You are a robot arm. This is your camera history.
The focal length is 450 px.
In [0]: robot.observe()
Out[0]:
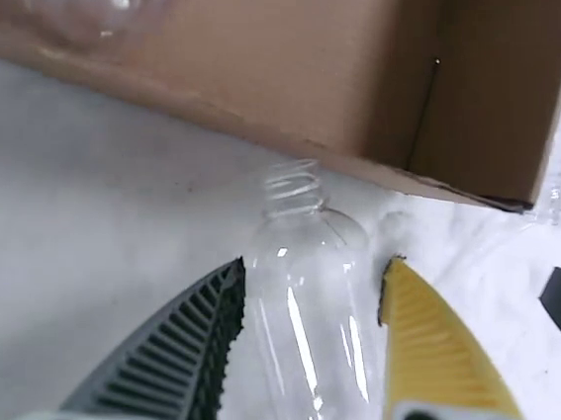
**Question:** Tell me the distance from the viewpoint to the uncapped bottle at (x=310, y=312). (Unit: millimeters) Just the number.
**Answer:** 166

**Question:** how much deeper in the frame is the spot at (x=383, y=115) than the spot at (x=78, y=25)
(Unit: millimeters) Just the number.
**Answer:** 45

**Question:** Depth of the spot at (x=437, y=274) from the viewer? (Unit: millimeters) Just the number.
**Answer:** 187

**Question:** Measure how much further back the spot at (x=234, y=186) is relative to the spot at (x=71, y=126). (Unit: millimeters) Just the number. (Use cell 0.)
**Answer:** 21

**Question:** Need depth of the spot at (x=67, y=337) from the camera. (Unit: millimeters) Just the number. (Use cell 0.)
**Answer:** 132

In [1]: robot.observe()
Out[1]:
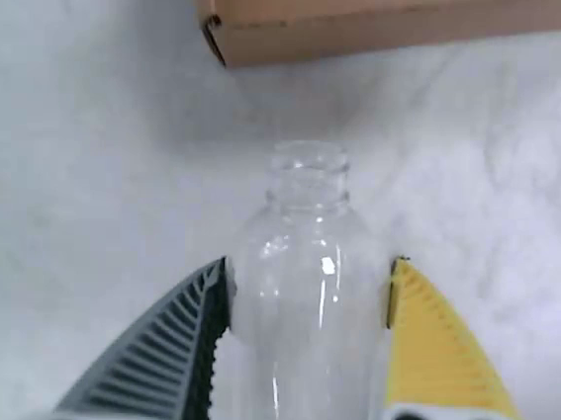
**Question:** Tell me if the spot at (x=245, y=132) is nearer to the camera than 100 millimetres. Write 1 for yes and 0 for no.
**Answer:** 0

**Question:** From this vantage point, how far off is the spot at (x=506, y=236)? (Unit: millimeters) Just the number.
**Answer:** 178

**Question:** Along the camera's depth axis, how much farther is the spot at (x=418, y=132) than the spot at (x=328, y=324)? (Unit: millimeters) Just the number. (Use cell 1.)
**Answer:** 55

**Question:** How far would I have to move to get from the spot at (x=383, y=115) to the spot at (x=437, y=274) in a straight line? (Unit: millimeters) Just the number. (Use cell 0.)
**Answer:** 70

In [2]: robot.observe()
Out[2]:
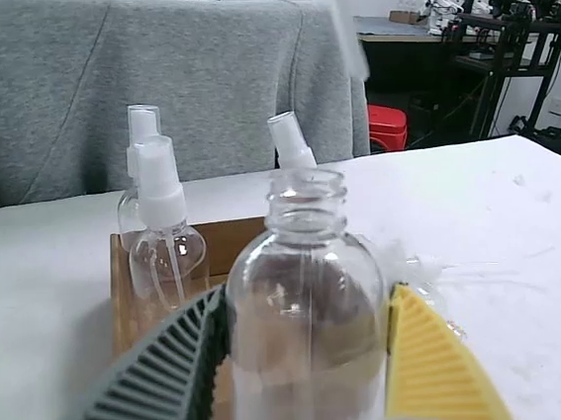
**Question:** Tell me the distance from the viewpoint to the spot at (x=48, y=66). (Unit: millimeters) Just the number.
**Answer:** 436

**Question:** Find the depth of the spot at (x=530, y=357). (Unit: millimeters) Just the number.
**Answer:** 328

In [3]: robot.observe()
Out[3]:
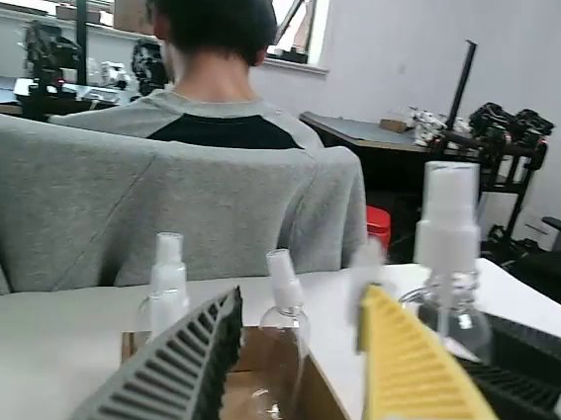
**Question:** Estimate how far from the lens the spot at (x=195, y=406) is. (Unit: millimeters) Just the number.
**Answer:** 84

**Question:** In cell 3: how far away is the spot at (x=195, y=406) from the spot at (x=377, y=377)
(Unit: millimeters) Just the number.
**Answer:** 35

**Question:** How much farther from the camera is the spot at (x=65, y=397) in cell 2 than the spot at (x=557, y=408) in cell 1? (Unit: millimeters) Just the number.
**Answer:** 108

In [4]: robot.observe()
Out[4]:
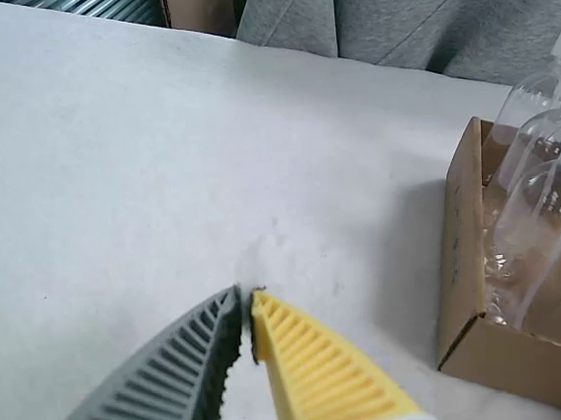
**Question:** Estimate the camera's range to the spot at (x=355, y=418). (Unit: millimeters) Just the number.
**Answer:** 83

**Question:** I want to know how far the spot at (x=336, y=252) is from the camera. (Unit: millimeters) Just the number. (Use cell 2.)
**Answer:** 112

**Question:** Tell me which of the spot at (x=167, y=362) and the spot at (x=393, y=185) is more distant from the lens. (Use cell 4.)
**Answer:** spot at (x=393, y=185)

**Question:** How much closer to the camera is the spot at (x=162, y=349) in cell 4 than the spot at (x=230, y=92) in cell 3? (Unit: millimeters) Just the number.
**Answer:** 562

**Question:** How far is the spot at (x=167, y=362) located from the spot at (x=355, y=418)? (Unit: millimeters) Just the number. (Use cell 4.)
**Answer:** 39

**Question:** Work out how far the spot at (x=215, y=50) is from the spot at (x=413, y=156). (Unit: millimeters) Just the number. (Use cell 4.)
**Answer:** 272

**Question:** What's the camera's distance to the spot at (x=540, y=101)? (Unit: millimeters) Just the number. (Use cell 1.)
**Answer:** 173

